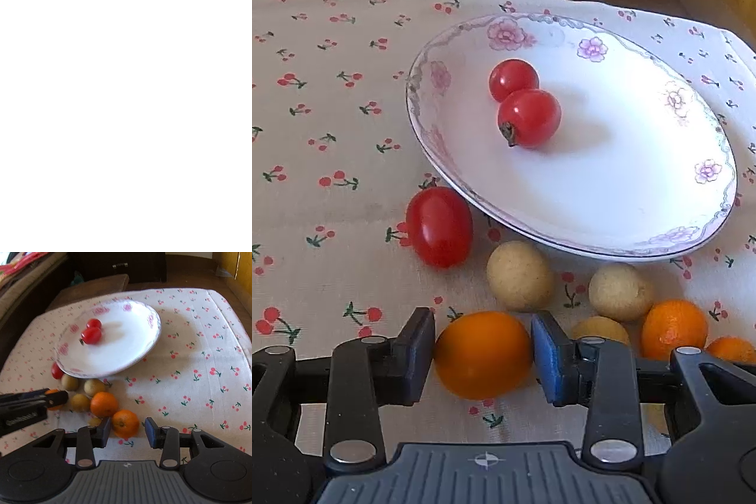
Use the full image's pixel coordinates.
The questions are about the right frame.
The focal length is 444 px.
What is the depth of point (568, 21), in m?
0.28
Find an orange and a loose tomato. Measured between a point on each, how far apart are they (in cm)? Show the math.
Orange: at (481, 353), depth ≈ 13.4 cm
Loose tomato: at (439, 226), depth ≈ 18.0 cm
Difference in the image plane ≈ 4.3 cm
Depth difference = 18.0 - 13.4 = 4.6 cm
Total distance = √(difference in the image plane² + depth difference²) = √(4.3² + 4.6²) = 6.3 cm
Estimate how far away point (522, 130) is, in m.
0.22
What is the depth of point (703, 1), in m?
0.91
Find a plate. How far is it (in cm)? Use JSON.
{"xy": [653, 186], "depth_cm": 23.7}
